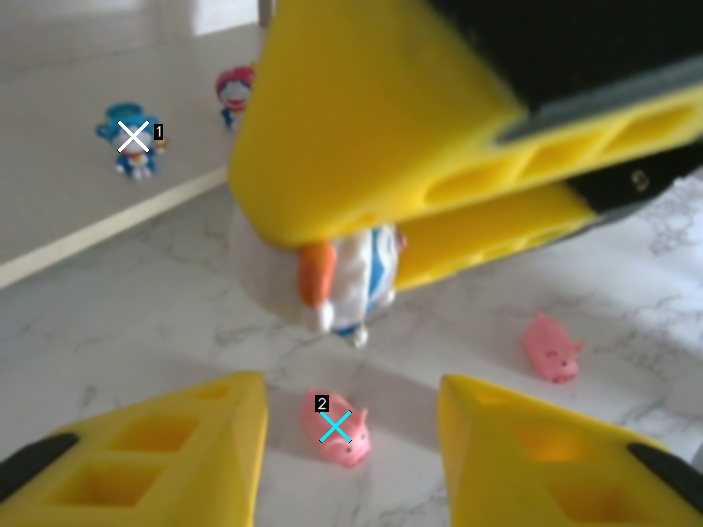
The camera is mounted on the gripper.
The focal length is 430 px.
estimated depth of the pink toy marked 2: 9.6 in
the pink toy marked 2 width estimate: 1.8 in
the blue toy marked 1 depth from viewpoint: 10.8 in
